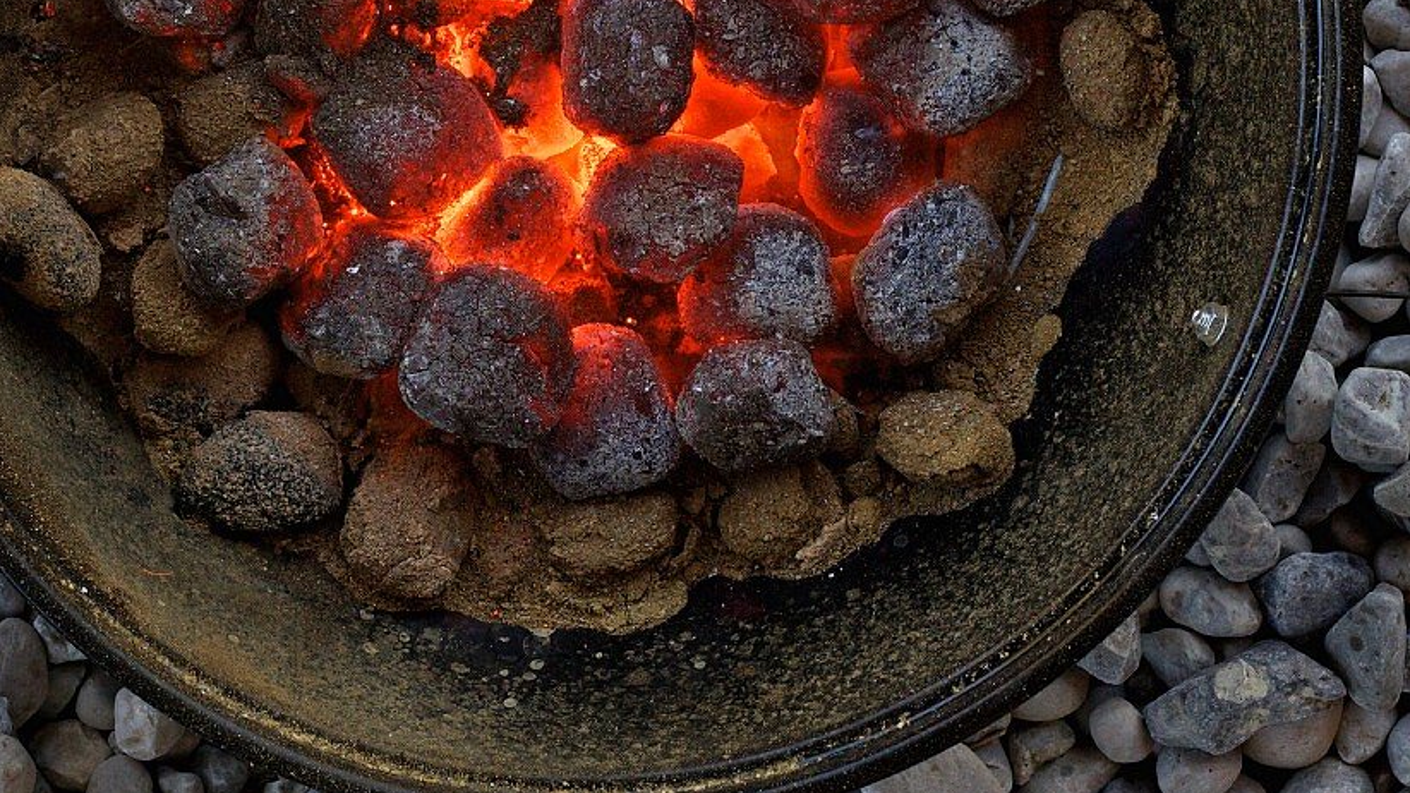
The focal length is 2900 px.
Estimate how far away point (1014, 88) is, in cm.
91.2
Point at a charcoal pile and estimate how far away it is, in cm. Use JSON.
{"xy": [578, 78], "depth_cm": 92.4}
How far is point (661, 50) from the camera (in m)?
0.92
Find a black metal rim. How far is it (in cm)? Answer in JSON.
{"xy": [1259, 338], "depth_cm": 82.5}
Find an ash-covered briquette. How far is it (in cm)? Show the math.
Pixel: (928, 272)
Endpoints: (880, 349), (976, 193)
Size in pixels = sqrt((976 - 880)^2 + (349 - 193)^2) = 183 px
Real size ≈ 5.7 cm
Depth = focal length * real size / size in pixels = 2900 * 5.7 / 183 = 90.3 cm
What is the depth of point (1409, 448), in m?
0.96
